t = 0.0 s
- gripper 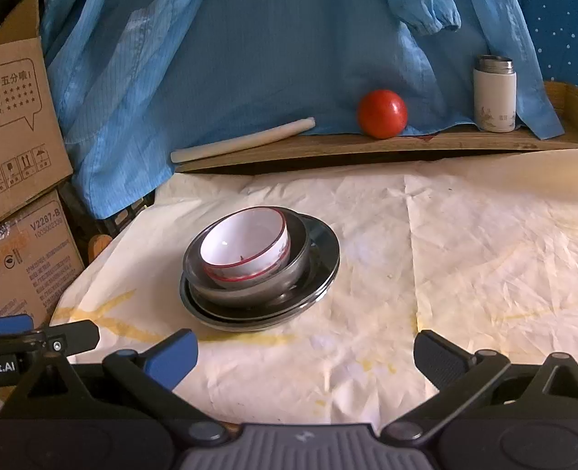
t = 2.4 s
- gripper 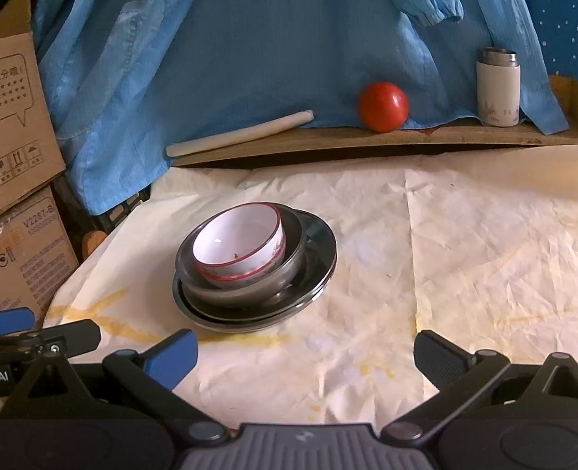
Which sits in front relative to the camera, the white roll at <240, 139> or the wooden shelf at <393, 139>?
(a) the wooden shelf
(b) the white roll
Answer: (a)
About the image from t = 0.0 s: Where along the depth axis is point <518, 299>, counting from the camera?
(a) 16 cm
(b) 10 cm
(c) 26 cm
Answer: (c)
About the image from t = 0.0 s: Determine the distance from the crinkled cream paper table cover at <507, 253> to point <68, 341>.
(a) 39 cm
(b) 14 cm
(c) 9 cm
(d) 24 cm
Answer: (a)
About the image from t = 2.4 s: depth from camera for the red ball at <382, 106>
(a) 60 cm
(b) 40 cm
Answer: (b)
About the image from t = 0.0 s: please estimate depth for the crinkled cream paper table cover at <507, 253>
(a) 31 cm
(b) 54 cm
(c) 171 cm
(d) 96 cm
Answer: (a)
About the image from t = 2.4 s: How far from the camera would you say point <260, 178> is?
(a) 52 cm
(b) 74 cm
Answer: (a)
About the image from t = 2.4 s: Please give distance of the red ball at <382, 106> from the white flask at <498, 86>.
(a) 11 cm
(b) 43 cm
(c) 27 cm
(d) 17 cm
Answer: (d)
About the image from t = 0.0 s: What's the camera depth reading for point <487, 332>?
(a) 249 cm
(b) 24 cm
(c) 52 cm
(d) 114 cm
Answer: (b)
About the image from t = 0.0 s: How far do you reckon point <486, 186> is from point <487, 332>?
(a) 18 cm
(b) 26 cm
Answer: (b)
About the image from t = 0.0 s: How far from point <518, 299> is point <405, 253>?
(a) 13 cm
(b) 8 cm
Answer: (a)
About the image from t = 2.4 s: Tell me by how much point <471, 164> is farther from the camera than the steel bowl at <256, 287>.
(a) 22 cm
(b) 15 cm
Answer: (b)
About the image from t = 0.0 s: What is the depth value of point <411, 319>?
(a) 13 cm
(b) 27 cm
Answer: (b)
